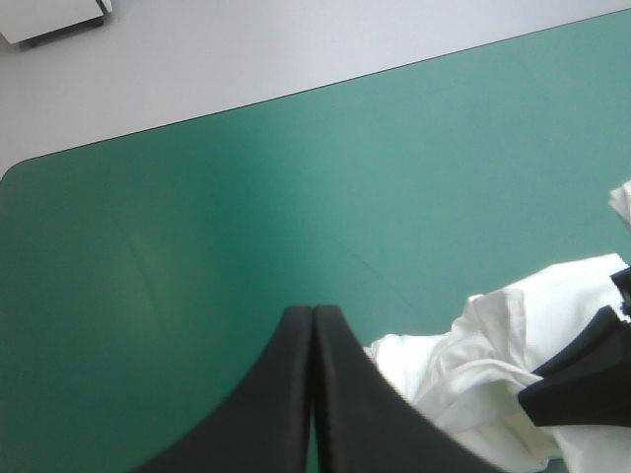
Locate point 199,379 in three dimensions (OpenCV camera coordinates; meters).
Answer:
(-0.103, 0.154, 0.450)

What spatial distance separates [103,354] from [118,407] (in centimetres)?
5.5

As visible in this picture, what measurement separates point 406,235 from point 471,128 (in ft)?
0.505

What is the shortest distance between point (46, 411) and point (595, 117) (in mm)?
628

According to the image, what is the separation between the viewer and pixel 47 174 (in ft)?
1.957

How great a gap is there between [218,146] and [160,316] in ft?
0.694

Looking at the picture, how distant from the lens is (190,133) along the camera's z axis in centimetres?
60.0

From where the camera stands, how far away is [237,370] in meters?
0.450

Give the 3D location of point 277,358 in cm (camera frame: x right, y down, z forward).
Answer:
(-0.6, 2.7, 9.0)

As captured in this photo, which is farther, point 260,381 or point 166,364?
point 166,364

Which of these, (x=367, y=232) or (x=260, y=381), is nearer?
(x=260, y=381)

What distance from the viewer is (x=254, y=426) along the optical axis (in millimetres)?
69

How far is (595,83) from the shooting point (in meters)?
0.557

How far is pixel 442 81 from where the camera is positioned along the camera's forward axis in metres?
0.588

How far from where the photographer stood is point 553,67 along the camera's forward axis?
0.576m

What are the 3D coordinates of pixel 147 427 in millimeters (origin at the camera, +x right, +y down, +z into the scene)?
(-145, 191, 436)

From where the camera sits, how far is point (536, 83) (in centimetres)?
56.8

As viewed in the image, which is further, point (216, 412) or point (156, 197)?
point (156, 197)

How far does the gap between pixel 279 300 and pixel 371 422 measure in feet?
1.357

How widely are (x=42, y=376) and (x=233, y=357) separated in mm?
186

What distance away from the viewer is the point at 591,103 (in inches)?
21.43
